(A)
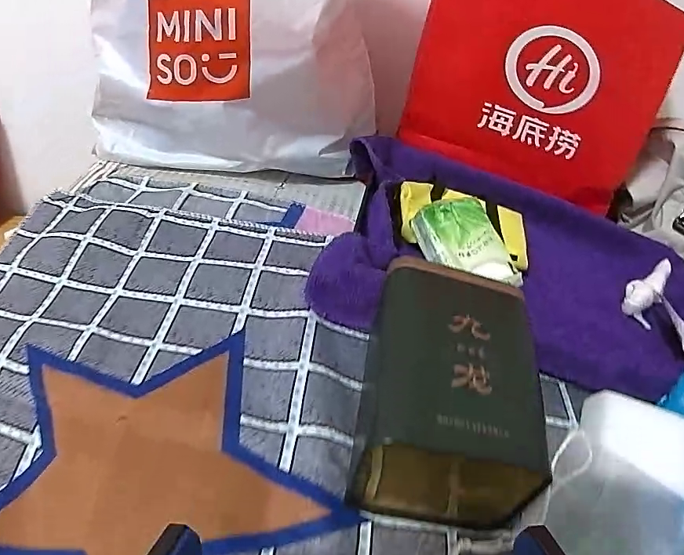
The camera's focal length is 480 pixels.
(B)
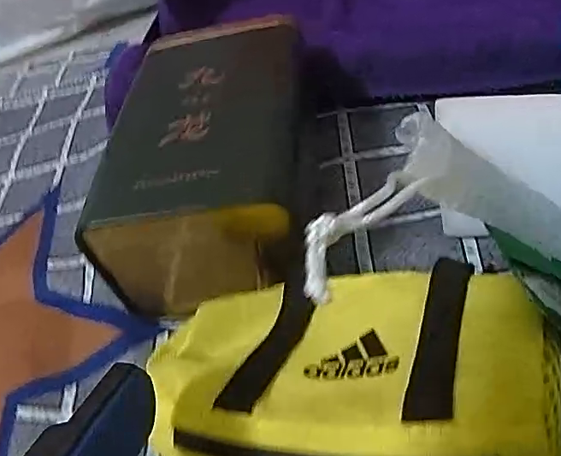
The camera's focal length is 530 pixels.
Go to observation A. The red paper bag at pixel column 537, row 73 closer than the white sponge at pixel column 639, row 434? nope
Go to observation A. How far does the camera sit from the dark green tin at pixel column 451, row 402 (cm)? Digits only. 18.4
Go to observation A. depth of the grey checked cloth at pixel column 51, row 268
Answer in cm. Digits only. 28.7
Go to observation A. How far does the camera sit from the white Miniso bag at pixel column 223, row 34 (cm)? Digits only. 30.7
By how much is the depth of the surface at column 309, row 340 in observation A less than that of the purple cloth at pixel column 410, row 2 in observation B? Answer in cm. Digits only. 5.7
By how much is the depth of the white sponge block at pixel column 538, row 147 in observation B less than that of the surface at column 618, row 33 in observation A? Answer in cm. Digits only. 15.4
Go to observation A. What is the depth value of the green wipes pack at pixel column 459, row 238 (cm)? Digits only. 32.5
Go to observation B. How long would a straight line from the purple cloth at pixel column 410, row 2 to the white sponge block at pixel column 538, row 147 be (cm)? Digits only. 19.4
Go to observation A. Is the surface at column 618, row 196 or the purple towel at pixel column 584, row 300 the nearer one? purple towel at pixel column 584, row 300
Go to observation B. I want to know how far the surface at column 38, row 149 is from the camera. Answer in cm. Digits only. 31.3
